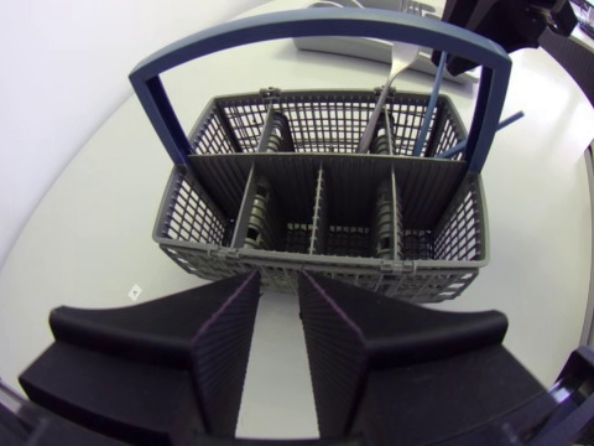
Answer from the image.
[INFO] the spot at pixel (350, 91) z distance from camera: 0.21 meters
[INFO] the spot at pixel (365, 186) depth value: 0.21 meters
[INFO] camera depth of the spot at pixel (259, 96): 0.23 meters
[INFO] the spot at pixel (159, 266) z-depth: 0.30 meters
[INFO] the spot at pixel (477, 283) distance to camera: 0.24 meters
